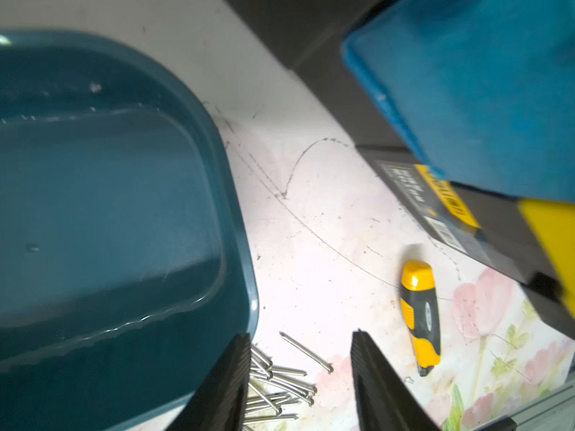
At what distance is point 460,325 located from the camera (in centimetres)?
28.9

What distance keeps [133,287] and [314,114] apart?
172 millimetres

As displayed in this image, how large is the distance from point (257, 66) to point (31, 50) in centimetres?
10.7

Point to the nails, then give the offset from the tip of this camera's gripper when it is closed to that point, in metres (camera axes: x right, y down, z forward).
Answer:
[281, 386], offset (-0.010, 0.105, 0.140)

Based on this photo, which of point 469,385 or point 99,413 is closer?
point 99,413

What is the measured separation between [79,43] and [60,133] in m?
0.080

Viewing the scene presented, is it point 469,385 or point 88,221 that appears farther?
point 469,385

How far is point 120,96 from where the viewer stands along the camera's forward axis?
138 millimetres

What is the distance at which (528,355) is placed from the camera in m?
0.351

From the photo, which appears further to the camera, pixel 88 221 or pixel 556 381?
pixel 556 381

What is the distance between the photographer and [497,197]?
0.081 metres

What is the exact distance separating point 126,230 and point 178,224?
31mm

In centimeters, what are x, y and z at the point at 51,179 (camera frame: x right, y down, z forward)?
(-13.5, -2.0, 14.7)

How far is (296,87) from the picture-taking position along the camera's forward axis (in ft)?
0.555

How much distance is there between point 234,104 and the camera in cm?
16.3

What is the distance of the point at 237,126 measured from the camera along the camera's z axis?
0.167 m

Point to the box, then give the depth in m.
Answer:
(91, 223), 0.158 m

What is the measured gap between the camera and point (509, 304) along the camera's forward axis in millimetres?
306

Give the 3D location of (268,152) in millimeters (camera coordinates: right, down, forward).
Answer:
(-13, -43, 177)
